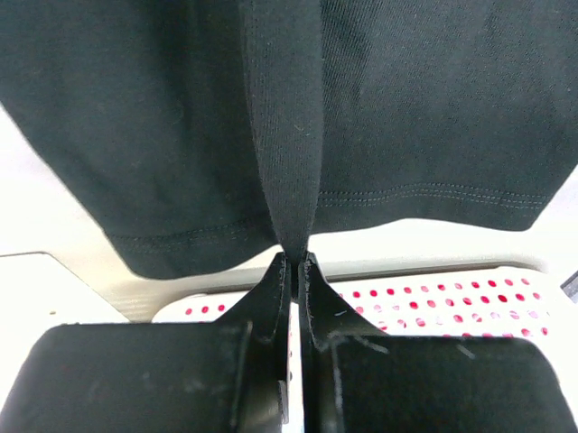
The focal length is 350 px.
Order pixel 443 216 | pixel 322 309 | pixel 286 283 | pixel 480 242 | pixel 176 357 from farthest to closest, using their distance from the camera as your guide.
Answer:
pixel 480 242
pixel 443 216
pixel 286 283
pixel 322 309
pixel 176 357

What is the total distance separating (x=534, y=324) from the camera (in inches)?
8.12

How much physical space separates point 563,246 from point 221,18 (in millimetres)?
254

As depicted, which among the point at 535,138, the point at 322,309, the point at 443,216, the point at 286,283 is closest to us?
the point at 322,309

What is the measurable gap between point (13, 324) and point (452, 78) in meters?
0.232

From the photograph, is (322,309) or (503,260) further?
(503,260)

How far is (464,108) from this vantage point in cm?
13.3

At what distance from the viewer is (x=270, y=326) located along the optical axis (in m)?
0.076

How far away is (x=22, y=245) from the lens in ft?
0.654

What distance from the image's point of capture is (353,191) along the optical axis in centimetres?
16.2

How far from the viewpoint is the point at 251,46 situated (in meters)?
0.101

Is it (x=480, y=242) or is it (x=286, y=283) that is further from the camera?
(x=480, y=242)

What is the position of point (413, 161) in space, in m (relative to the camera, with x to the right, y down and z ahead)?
(0.052, -0.024, 0.152)

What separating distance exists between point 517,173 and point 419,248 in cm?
8.2

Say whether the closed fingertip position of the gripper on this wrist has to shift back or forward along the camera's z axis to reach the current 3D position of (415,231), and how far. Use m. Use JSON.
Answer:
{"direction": "forward", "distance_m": 0.061}

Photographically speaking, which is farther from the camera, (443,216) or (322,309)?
(443,216)

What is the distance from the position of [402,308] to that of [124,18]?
200 mm

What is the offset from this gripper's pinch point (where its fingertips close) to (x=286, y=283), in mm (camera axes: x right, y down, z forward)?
(-3, 1, -41)

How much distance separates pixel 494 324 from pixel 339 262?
0.322 feet

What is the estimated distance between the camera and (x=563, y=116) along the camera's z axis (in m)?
0.136

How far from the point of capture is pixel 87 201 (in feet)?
0.519

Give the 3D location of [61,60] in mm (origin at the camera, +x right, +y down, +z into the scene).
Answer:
(-76, -51, 114)

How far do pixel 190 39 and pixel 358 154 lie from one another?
0.250ft

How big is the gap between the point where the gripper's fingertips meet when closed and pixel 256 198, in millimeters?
39

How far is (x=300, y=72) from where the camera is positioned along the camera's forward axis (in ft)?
0.350

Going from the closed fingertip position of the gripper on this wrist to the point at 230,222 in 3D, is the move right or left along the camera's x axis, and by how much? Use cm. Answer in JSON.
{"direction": "left", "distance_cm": 3.3}

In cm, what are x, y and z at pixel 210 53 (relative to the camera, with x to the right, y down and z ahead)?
(-2.7, -5.4, 11.5)
